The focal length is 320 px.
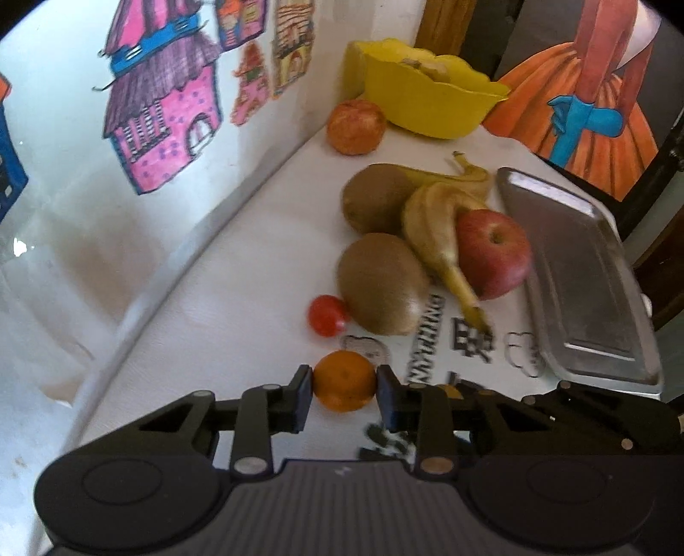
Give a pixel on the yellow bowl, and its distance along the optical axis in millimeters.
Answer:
[431,107], 309 millimeters

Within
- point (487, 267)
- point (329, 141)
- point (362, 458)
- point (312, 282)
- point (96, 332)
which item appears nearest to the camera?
point (96, 332)

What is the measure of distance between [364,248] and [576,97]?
797 millimetres

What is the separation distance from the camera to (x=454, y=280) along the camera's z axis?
7.04 inches

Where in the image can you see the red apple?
[493,254]

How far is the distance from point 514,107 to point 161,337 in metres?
0.83

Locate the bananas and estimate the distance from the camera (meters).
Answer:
[440,230], 0.185 meters

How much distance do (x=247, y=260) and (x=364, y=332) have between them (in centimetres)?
9.5

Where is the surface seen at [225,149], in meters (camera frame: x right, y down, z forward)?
(-0.075, -0.094, 0.175)

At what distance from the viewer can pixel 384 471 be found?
0.190 feet

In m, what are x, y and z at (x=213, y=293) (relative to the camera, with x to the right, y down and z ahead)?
(-0.085, -0.003, 0.196)

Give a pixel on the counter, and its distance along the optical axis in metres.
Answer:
(222, 325), 0.185 metres

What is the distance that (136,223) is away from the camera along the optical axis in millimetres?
131

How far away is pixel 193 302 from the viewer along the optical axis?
0.19 meters

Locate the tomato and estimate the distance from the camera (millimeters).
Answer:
(327, 316), 181 millimeters

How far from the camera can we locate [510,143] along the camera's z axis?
1.428 ft

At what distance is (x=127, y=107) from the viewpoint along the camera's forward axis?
0.10m

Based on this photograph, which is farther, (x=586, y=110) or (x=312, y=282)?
(x=586, y=110)

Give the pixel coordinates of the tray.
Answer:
(589, 273)

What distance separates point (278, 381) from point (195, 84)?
0.559 ft

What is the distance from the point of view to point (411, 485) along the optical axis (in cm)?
5.3

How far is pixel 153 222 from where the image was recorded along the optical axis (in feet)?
0.47

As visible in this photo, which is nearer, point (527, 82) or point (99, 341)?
point (99, 341)
